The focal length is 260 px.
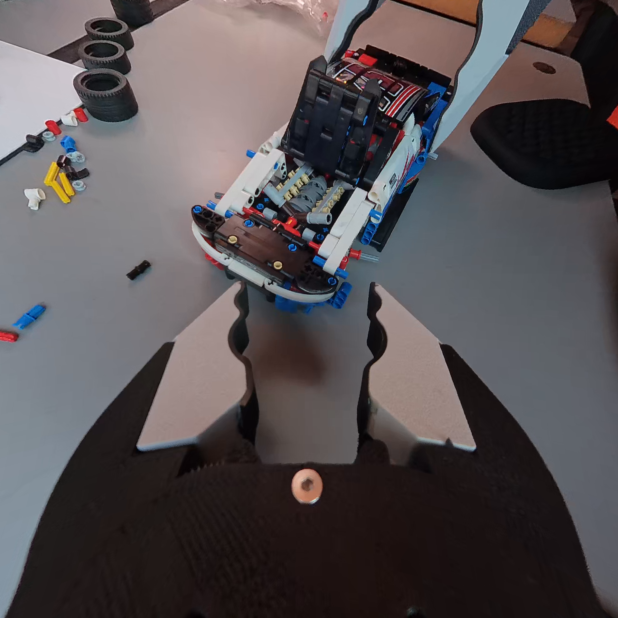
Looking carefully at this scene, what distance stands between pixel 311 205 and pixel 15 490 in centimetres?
21.7

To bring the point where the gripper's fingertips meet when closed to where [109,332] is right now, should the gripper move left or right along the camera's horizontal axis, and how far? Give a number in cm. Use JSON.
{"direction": "left", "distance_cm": 12.2}

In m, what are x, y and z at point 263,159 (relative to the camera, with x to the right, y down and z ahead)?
(-0.031, -0.101, 0.176)

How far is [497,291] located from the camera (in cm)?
20.7

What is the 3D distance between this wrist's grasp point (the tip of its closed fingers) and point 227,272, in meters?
0.06

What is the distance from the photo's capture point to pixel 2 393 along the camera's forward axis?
5.43 inches

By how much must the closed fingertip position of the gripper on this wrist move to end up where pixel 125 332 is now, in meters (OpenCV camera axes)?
(-0.113, 0.029, 0.007)

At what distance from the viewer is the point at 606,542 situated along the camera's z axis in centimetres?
14.1

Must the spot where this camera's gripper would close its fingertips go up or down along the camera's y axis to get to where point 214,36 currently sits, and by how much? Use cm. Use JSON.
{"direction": "up", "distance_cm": 33.3}

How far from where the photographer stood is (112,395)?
0.472 ft

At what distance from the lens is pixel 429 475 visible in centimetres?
5.5

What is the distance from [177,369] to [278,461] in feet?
0.30

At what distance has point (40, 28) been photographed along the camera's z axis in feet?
0.96

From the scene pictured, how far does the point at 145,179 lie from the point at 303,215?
0.479 ft

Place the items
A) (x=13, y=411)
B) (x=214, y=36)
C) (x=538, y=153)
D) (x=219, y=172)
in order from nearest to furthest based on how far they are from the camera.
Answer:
(x=13, y=411) → (x=219, y=172) → (x=538, y=153) → (x=214, y=36)

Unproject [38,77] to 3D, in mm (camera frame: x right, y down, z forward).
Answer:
(-258, -221, 248)

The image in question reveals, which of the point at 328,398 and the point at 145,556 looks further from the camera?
the point at 328,398

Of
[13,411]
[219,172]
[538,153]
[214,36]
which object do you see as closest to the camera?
[13,411]

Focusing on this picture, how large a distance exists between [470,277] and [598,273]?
0.415ft

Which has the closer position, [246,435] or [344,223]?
[246,435]

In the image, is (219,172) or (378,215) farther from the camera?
(219,172)

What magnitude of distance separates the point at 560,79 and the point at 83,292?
2.200 feet

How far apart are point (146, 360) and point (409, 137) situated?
239 millimetres

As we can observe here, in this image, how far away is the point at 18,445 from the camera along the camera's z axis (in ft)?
0.42

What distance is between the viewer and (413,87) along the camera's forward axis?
0.19 meters

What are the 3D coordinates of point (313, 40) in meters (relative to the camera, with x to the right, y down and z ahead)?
(0.007, -0.370, 0.357)

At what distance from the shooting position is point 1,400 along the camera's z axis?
136mm
